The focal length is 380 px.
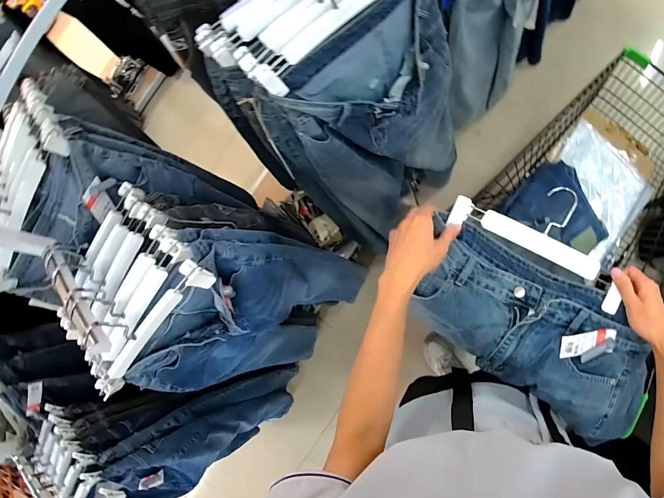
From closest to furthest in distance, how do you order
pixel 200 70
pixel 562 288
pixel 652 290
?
pixel 652 290
pixel 562 288
pixel 200 70

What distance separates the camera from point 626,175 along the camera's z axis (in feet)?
2.877

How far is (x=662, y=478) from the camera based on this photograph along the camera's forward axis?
28.0cm

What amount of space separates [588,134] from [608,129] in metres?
0.093

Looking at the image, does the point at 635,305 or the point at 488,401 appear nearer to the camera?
the point at 635,305

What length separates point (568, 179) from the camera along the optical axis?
91.1 cm

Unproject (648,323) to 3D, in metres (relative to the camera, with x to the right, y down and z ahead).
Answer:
(0.413, 0.111, 0.366)

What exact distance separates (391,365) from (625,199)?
954 mm

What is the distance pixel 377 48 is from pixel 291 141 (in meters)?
0.236

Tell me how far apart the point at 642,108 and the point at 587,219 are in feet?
1.354

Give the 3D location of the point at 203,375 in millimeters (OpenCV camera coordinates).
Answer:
(-319, 294, 828)

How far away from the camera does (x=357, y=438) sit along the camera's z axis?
0.406 meters

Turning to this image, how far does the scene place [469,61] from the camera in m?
0.955

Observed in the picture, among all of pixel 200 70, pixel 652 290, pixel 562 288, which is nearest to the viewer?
pixel 652 290

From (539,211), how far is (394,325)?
2.306 feet

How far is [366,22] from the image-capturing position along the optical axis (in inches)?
20.24

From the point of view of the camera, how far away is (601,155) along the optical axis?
90.7cm

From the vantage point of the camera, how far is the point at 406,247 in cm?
50.7

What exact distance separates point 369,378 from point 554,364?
281 mm

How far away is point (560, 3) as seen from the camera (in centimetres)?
120.6

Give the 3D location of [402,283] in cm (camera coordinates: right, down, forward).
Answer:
(9.1, 4.6, 48.4)

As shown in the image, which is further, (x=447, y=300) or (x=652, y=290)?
(x=447, y=300)
